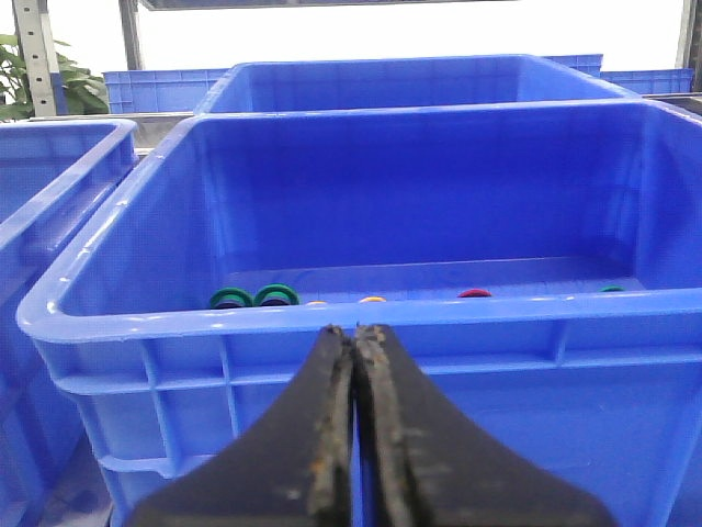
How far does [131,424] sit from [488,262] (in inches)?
15.83

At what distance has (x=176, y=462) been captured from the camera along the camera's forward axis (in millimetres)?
234

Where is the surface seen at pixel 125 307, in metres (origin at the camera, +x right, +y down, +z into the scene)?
(-0.119, 0.035, 0.286)

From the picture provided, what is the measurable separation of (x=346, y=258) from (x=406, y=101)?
0.316 meters

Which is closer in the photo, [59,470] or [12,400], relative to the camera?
[12,400]

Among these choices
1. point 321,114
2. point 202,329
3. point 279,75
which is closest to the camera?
point 202,329

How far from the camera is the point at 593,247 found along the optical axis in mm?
552

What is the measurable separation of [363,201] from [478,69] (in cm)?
34.6

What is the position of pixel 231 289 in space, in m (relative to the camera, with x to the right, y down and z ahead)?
(-0.099, 0.040, 0.447)

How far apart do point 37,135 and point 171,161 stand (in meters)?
0.165

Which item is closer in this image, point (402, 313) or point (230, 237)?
point (402, 313)

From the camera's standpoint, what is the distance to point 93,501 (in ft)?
0.987

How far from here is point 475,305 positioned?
0.683 feet

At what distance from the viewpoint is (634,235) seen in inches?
20.37

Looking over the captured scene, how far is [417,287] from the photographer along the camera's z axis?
0.514 metres

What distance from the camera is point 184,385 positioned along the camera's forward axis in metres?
0.213

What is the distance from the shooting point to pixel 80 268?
24.2 centimetres
